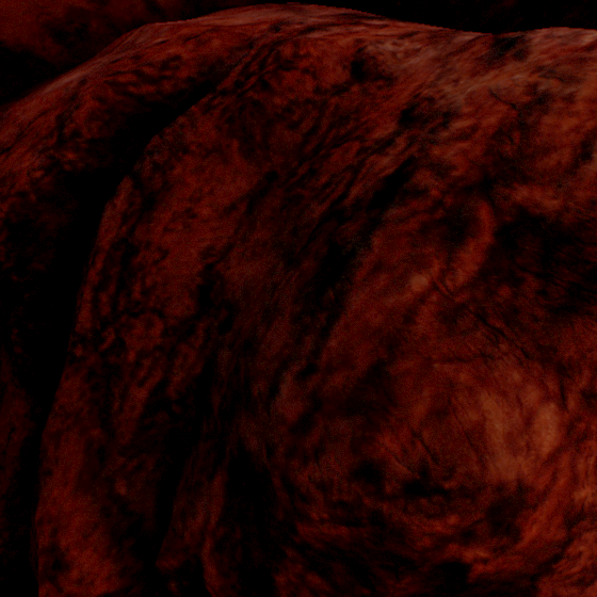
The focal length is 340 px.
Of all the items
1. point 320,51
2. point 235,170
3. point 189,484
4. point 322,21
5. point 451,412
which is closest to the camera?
point 451,412

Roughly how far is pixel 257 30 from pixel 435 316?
9.46ft

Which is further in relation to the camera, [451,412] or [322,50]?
[322,50]

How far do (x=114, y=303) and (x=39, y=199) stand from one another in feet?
3.30

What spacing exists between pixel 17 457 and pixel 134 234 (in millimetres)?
2367

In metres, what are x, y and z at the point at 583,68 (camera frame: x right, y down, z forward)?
(1.36, -1.10, 1.59)

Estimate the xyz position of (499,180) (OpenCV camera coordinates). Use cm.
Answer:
(88, -52, 147)

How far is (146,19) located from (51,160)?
11.5 feet

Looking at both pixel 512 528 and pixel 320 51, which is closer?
pixel 512 528

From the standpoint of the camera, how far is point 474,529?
1074mm

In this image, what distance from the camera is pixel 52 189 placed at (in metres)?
2.30

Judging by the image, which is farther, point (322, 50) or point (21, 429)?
point (21, 429)

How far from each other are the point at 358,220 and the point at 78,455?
2048 mm

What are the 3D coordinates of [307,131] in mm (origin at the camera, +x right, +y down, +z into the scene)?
(57, -1051, 2100)

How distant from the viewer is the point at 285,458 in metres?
1.28

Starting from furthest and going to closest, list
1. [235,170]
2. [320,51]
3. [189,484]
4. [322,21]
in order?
[322,21] → [320,51] → [235,170] → [189,484]

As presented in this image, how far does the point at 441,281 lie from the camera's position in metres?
1.25

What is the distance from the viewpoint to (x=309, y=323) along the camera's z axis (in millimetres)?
1393

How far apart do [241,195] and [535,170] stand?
4.81 ft

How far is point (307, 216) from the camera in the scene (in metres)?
1.79

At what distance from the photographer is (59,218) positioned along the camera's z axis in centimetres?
237

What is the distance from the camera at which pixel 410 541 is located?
3.63ft

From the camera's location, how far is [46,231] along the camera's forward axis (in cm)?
237
